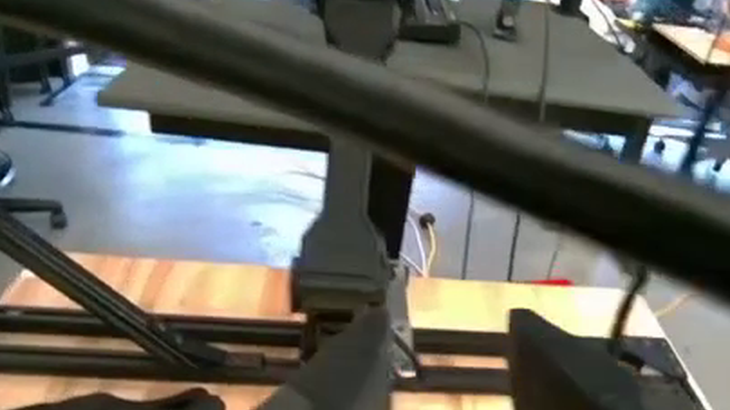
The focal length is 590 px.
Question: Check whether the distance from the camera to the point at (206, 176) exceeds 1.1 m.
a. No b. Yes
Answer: b

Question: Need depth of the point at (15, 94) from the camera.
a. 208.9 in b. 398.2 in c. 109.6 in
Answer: c

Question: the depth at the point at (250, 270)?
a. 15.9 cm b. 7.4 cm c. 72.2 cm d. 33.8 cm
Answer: c

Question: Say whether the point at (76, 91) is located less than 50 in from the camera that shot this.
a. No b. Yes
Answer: a

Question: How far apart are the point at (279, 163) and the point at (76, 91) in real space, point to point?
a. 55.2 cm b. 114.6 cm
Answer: b

